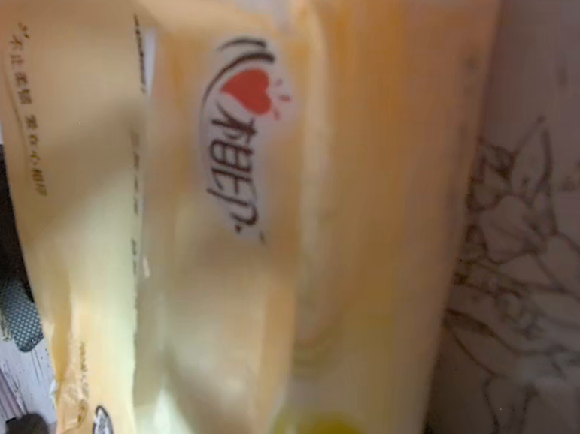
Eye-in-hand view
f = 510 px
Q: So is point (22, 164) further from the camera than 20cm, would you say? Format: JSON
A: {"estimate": false}
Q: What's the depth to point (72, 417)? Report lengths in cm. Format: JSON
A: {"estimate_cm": 11.1}
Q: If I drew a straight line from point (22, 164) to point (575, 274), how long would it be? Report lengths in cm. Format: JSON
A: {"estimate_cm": 9.7}
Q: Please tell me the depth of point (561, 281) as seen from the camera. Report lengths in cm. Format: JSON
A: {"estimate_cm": 7.6}
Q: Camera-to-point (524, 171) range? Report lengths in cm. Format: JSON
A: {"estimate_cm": 7.5}
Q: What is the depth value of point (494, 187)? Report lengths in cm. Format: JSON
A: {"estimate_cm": 7.9}
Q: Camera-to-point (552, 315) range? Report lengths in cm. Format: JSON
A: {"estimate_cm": 7.8}
